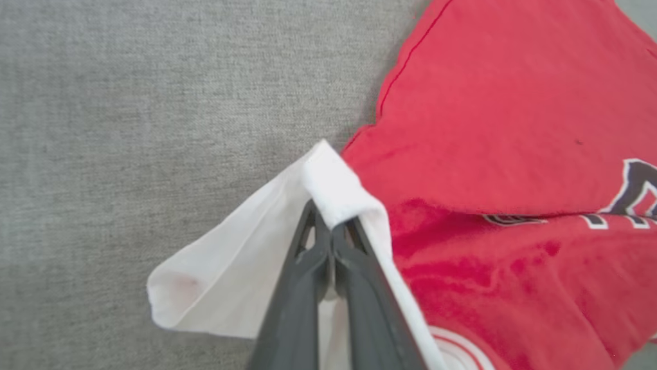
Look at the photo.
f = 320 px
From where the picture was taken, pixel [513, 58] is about 15.6 cm away.
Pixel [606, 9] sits 18.1 cm from the camera.
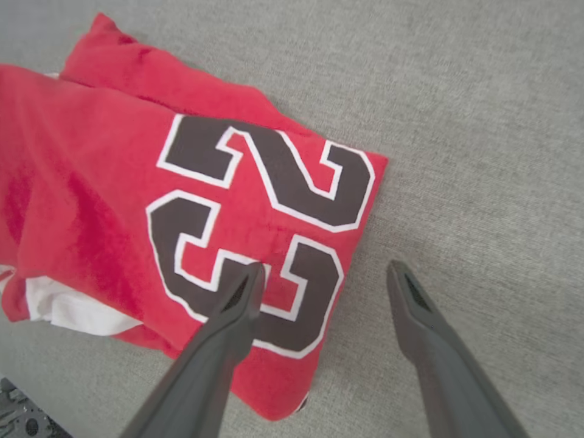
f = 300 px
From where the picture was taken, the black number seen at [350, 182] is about 12.2 cm away.
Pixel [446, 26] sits 15.5 cm from the camera.
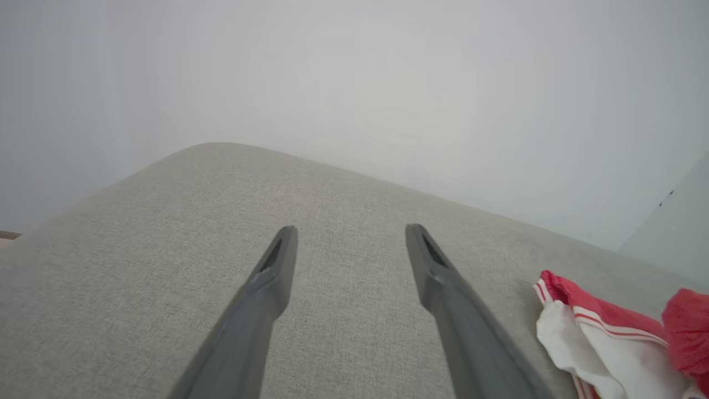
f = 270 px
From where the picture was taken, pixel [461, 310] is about 6.4 cm away.
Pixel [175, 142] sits 66.3 cm from the camera.
